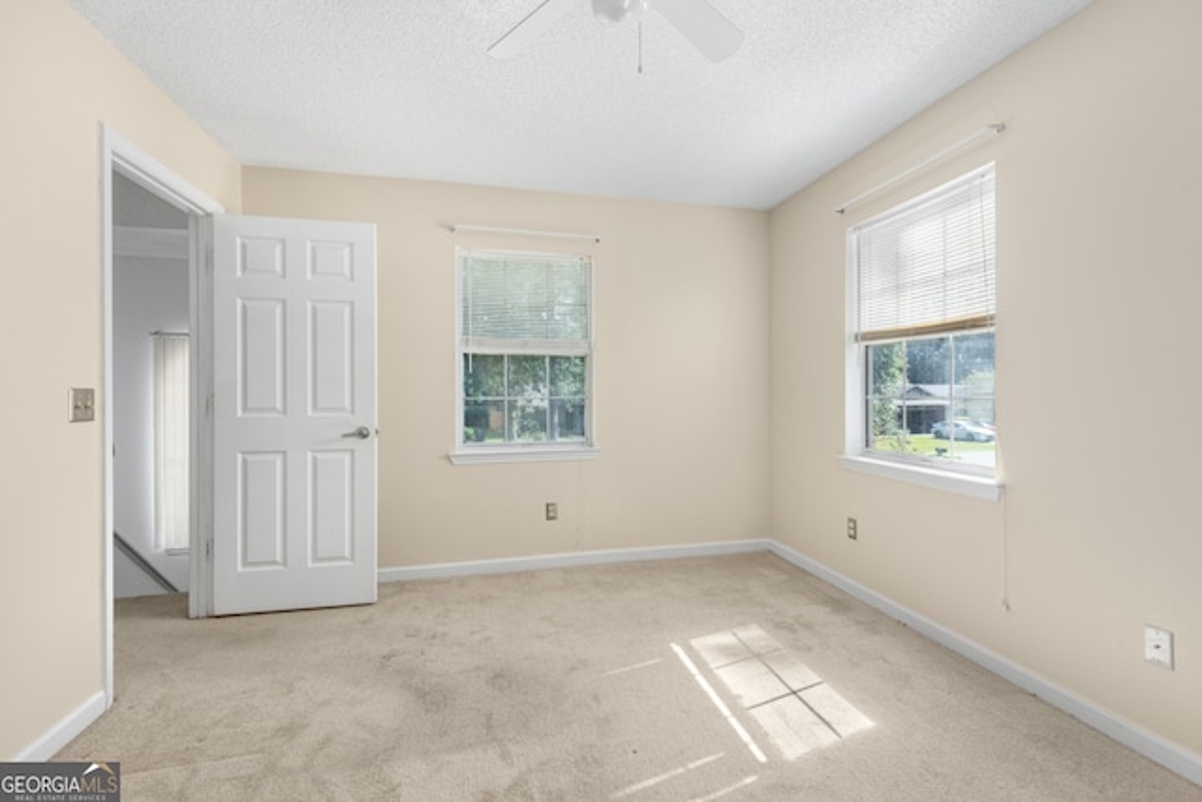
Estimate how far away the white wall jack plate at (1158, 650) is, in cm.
178.7
